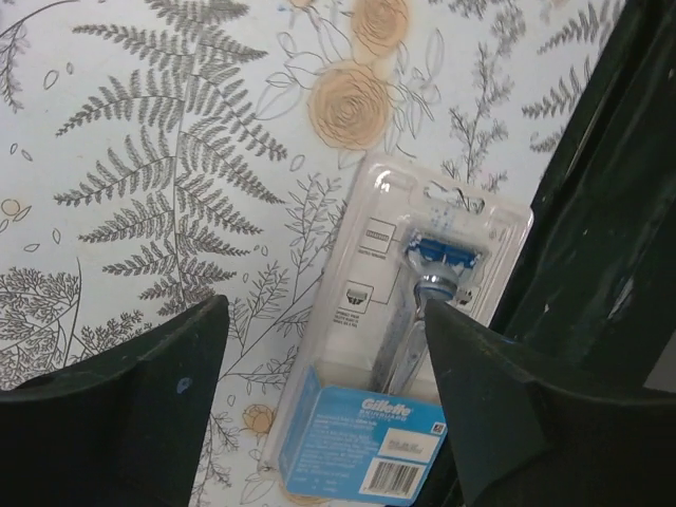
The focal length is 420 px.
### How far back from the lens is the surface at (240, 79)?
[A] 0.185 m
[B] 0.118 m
A

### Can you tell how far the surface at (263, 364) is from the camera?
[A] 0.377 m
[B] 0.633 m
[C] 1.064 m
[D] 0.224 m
D

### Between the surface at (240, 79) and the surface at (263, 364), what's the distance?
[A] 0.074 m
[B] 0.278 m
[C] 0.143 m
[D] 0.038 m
C

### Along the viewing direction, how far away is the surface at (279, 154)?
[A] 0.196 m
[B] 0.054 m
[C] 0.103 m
A

